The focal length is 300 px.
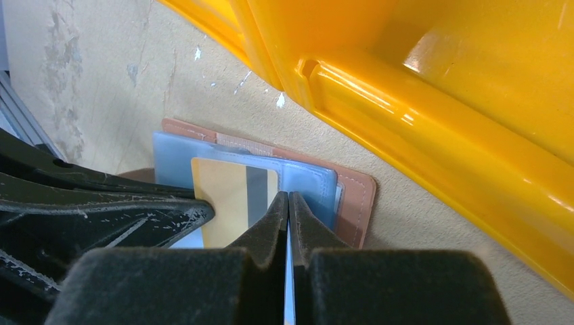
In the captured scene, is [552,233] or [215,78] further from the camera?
[215,78]

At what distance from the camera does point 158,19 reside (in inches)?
7.83

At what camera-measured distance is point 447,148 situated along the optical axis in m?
0.071

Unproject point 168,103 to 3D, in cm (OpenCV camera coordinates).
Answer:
(-8.9, -4.6, 21.1)

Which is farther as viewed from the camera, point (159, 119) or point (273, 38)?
point (159, 119)

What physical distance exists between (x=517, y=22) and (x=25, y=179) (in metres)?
0.209

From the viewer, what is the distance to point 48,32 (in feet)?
1.043

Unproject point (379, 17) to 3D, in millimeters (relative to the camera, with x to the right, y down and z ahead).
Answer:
(31, -54, 106)

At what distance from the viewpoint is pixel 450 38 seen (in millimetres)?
102

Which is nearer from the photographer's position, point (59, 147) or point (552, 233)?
point (552, 233)

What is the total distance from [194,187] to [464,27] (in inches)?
6.10

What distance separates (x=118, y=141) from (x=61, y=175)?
0.137 m

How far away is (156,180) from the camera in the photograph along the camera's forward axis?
0.206m

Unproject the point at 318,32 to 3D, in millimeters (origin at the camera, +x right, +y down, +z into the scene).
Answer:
(7, -38, 83)

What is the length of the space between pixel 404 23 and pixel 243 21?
0.064m

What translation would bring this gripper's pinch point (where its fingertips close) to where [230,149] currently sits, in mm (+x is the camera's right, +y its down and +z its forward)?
(-35, -26, 25)

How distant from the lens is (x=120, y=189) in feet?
0.515

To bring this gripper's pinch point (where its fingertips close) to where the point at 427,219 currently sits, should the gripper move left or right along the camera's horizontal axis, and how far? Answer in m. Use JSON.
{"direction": "right", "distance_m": 0.057}

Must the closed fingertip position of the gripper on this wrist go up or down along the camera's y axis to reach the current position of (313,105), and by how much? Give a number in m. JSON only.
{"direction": "up", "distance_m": 0.036}

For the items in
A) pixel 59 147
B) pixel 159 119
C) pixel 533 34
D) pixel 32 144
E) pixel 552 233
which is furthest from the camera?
pixel 32 144

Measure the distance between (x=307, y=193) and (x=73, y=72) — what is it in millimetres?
301

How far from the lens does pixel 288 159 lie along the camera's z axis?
0.155m

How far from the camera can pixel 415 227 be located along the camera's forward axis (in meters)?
0.125

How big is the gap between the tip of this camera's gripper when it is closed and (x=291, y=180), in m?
0.009

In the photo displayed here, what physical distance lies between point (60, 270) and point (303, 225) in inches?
5.16

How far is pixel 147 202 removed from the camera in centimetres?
15.5

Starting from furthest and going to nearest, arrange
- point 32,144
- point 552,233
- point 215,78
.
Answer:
point 32,144, point 215,78, point 552,233
